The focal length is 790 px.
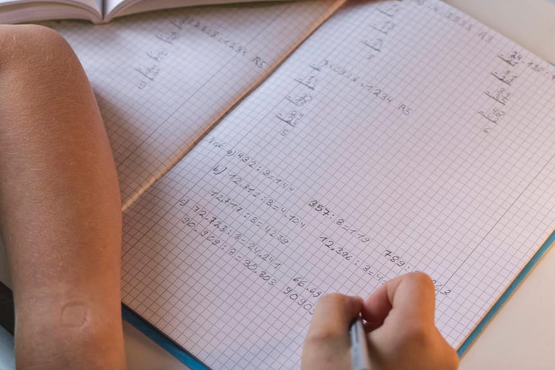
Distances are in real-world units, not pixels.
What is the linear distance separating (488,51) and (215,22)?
0.26 m

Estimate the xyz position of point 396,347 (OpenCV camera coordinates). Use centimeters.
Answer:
(8, 11, 54)

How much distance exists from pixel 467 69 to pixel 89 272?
39cm

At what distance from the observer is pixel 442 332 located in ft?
1.94

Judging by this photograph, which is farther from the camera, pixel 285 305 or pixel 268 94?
pixel 268 94

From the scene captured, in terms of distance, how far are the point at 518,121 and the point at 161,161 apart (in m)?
0.32

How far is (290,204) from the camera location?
65 centimetres

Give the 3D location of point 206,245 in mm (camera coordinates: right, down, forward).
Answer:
(-57, 48, 625)

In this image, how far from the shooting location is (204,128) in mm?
697

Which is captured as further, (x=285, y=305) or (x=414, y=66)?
(x=414, y=66)

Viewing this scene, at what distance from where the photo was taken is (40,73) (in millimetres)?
672

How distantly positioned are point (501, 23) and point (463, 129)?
146 mm

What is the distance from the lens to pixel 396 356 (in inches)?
21.2

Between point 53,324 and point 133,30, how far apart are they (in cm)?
32

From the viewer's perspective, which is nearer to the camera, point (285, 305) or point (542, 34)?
point (285, 305)

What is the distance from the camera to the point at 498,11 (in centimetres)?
79

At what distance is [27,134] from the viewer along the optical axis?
64cm

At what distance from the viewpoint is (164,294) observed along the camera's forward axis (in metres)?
0.60

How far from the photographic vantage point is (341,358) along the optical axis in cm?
55

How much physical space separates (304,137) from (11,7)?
1.03 ft

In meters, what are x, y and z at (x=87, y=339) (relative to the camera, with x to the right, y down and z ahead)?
(-0.14, 0.11, 0.56)
